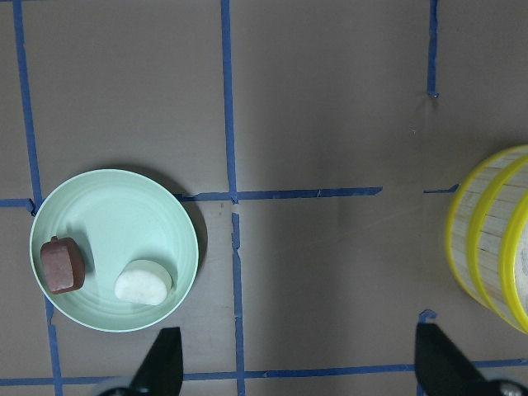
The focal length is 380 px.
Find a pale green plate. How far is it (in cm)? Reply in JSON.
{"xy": [121, 218], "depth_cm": 47.3}
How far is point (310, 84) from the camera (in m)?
0.46
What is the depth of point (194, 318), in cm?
49.6
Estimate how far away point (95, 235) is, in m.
0.47
